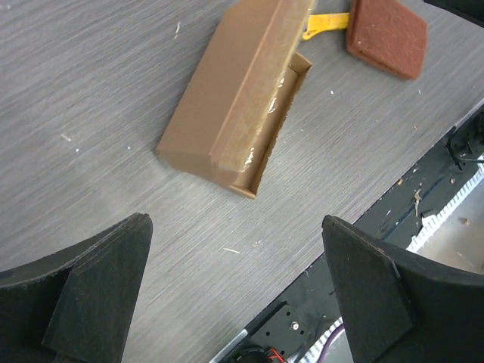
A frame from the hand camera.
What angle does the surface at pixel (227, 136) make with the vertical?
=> 80°.
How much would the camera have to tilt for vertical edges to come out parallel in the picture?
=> 70°.
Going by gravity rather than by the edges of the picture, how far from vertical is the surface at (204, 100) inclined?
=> 16°.
